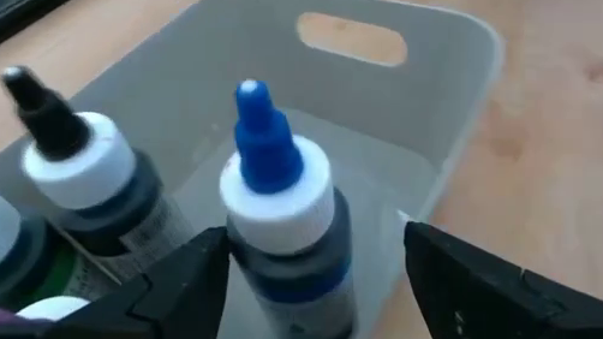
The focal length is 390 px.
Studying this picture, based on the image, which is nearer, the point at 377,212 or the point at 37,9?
the point at 377,212

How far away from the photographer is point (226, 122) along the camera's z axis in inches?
9.36

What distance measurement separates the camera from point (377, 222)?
18.7 cm

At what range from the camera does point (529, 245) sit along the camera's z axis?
0.175 meters

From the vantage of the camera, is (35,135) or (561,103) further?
(561,103)

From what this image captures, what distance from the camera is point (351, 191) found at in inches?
7.89

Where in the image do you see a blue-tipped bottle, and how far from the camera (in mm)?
[281,235], 84 mm

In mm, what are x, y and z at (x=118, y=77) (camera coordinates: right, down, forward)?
(-83, -42, 171)

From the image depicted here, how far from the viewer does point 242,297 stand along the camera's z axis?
0.173m

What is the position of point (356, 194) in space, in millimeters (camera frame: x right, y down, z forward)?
(27, 12, 199)

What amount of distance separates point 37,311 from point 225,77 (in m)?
0.170

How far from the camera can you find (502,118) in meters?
0.219

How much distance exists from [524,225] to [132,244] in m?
0.165

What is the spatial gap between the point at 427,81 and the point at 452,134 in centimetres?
2.7

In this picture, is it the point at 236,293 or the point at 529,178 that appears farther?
the point at 529,178

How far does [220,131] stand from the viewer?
234 millimetres

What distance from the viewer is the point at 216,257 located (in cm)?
9.1

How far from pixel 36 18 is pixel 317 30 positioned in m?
0.287
